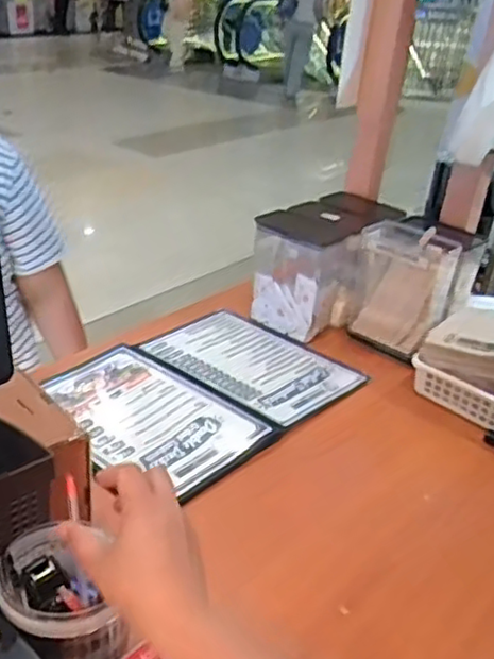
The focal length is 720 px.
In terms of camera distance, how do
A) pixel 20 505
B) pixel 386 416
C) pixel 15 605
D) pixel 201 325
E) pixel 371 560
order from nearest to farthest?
pixel 15 605 < pixel 20 505 < pixel 371 560 < pixel 386 416 < pixel 201 325

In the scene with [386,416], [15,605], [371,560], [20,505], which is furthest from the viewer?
[386,416]

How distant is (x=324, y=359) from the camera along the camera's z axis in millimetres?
1186

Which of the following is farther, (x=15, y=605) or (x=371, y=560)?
(x=371, y=560)

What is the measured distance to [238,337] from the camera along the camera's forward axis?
1.22 metres

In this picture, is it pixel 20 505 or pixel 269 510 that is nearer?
pixel 20 505

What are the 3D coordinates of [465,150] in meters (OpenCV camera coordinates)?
(0.340, -0.276, 1.185)

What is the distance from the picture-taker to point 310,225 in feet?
4.07

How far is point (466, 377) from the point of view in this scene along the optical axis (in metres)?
1.04

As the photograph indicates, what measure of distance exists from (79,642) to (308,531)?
0.32 m

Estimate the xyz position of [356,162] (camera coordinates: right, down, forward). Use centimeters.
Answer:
(20.0, -30.5, 138.1)

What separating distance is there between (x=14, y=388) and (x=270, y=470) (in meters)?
0.34

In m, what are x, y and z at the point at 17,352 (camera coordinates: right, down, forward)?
(-0.421, 0.042, 1.294)

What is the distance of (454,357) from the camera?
41.17 inches

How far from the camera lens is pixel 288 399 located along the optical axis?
3.448 ft

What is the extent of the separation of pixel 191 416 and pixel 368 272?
0.41m

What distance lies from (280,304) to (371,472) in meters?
0.40

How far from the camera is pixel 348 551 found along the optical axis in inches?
30.68

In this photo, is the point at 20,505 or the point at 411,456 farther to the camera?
the point at 411,456

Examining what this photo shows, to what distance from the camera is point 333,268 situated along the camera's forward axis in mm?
1234

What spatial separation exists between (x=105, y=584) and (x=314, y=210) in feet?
2.95

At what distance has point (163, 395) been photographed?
1.02m

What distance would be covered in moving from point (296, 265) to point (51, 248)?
440 millimetres
